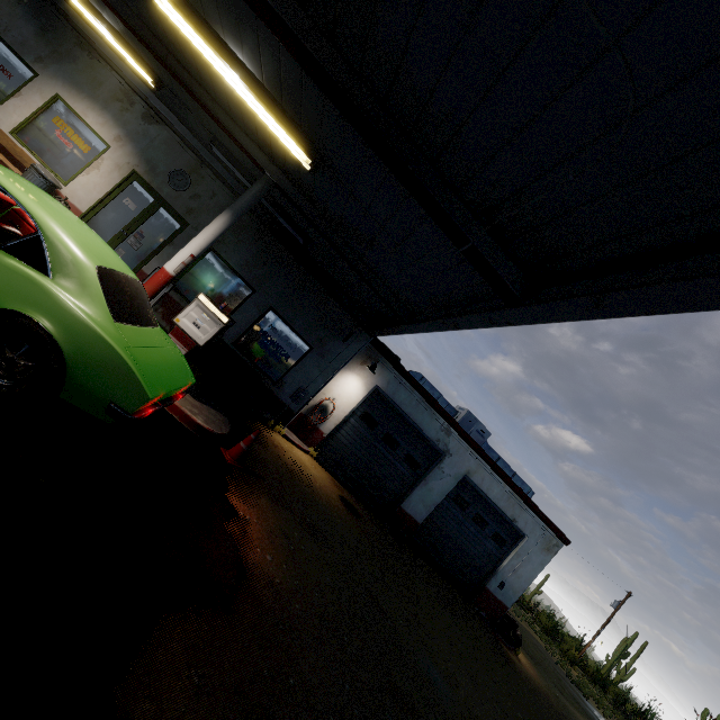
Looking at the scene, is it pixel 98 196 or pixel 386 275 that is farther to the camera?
pixel 98 196

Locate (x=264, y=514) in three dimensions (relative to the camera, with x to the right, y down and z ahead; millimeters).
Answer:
(-1496, 2434, 5664)

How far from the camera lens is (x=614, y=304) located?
2531 mm

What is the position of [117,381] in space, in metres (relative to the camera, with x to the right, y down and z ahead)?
(-2.28, 0.21, 3.39)

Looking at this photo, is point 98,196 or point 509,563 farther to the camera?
point 509,563

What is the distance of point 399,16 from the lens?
244 cm

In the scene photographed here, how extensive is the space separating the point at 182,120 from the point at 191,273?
12.7 feet

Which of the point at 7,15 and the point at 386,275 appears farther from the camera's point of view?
the point at 7,15

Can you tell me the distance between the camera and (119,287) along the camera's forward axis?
156 inches

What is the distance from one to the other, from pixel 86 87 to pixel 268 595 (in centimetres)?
1268

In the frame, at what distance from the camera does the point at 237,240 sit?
10.2 meters

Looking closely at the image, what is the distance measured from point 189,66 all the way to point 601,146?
6.91m

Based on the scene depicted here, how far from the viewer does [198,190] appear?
998 centimetres

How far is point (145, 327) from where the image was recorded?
4375 mm

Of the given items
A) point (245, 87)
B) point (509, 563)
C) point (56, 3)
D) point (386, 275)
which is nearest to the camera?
point (245, 87)

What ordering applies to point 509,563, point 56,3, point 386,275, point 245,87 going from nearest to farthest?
1. point 245,87
2. point 386,275
3. point 56,3
4. point 509,563

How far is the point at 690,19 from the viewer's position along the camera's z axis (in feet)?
4.83

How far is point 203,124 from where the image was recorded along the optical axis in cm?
814

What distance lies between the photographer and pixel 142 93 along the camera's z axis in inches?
370

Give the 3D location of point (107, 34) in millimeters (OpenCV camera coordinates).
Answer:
(-5374, -6930, 7660)

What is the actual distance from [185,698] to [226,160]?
29.9 ft

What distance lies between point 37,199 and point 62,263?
802mm

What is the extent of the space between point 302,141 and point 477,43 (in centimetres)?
315
